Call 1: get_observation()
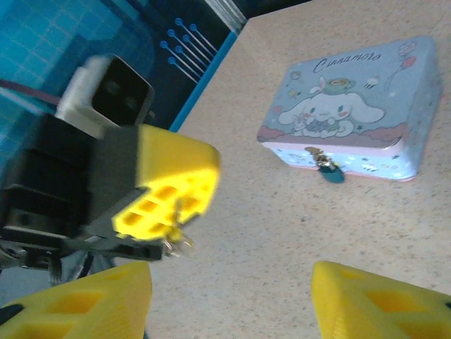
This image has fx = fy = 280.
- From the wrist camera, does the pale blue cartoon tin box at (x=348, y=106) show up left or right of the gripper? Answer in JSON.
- {"value": "right"}
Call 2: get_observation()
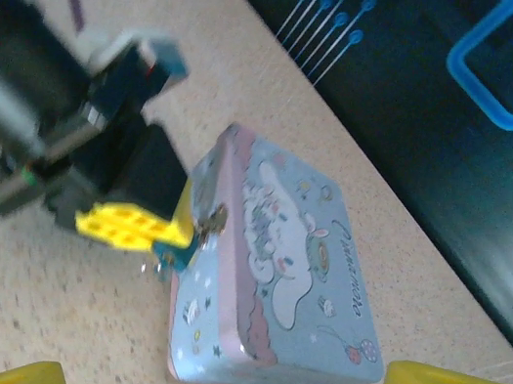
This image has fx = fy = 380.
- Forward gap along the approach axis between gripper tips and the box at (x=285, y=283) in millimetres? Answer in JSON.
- {"value_mm": 134}
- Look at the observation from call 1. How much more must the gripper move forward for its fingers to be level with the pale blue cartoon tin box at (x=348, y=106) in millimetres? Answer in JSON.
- {"value_mm": 223}
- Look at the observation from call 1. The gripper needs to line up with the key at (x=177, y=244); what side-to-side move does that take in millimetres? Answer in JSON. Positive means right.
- {"right_mm": -27}
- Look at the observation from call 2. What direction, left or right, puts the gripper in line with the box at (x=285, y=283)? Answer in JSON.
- {"value": "right"}
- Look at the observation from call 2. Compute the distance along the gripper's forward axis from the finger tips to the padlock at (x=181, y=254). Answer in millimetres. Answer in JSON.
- {"value_mm": 140}
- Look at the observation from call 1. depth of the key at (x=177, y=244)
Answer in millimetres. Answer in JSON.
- {"value_mm": 144}
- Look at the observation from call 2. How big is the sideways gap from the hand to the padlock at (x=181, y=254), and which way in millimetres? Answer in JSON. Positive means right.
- {"right_mm": -25}
